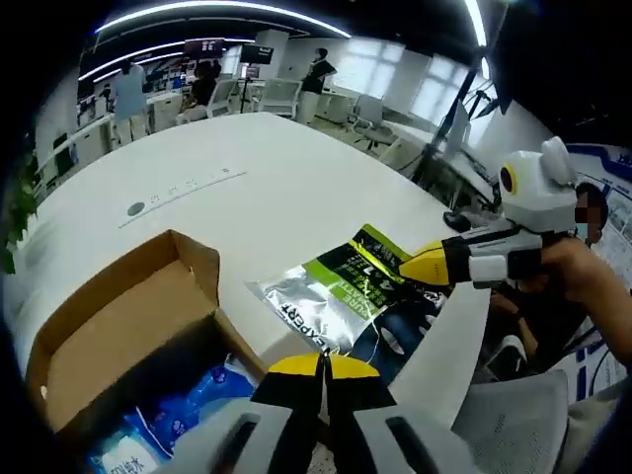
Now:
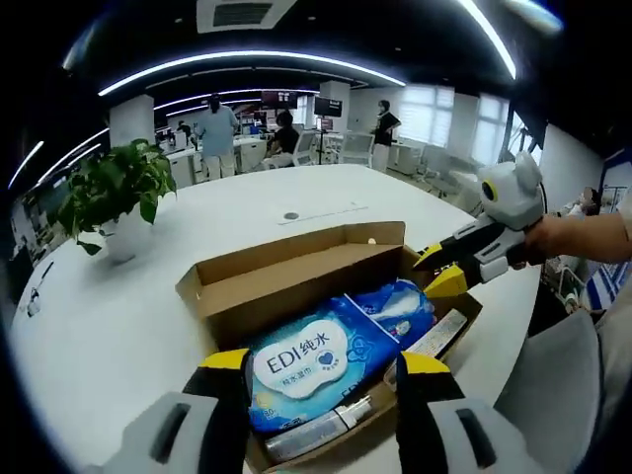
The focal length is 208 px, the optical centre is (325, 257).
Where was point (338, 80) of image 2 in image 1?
[276, 29]
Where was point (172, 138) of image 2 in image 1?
[93, 107]
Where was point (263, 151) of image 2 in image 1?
[178, 106]
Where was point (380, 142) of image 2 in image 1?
[309, 90]
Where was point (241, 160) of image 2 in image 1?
[154, 118]
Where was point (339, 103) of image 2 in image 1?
[270, 50]
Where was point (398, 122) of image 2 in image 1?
[334, 71]
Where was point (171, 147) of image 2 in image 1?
[90, 117]
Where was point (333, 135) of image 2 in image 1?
[258, 83]
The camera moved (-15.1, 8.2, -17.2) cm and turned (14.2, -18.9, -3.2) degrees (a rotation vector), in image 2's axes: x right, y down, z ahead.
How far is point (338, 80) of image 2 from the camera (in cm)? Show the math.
Same point in image 1: (276, 29)
Lens distortion: too large to triangulate
Depth ≈ 426.4 cm
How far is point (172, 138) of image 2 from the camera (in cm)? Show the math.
Same point in image 1: (93, 107)
Lens distortion: too large to triangulate
Depth ≈ 347.5 cm
